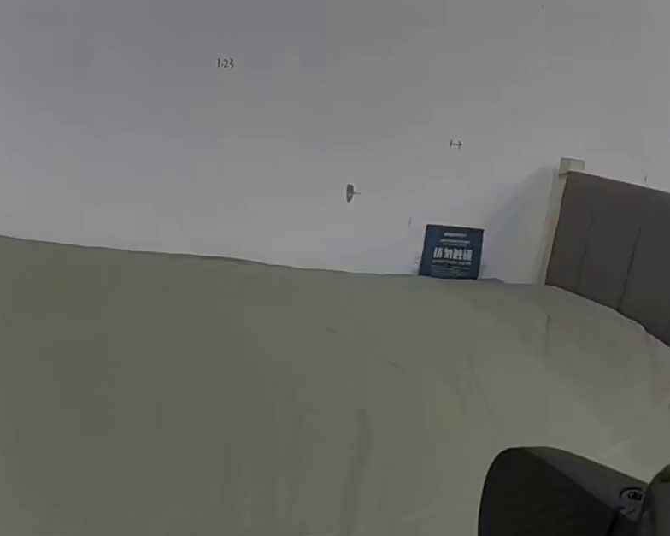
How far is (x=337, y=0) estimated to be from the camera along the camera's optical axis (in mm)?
1061

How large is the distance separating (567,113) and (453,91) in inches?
14.72

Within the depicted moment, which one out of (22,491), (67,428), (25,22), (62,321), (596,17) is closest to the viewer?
(22,491)

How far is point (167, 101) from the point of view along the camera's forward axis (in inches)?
41.12

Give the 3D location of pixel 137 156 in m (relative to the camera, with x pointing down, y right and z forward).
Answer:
(-0.266, -0.467, 1.066)

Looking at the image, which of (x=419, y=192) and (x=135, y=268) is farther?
(x=419, y=192)

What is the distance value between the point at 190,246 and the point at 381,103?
23.34 inches

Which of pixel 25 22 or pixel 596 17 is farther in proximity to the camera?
pixel 596 17

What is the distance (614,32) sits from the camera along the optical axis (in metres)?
1.238

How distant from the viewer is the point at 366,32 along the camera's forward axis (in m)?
1.098

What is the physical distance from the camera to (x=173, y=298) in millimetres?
829

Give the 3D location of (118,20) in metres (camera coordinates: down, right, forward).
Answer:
(-0.587, -0.492, 0.960)

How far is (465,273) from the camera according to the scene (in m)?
1.337

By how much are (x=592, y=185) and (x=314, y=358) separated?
0.875 meters

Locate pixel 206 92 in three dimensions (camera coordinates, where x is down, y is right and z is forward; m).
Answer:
(-0.412, -0.293, 1.060)

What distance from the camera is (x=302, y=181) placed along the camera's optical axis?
46.15 inches

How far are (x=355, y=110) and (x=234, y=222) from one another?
405mm

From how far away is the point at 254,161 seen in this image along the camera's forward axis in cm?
113.2

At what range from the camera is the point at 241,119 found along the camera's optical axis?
1.096m

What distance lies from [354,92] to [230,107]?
30.5 centimetres

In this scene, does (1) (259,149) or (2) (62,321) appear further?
(1) (259,149)

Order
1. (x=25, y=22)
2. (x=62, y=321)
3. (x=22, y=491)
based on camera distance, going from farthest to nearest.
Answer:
1. (x=25, y=22)
2. (x=62, y=321)
3. (x=22, y=491)

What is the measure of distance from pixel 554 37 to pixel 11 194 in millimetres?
1531
